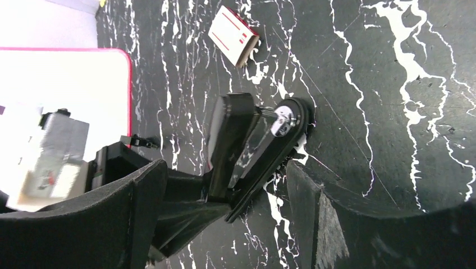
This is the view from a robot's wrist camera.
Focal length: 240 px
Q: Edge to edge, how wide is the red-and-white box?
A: 4.2 cm
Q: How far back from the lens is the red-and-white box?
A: 26.9 cm
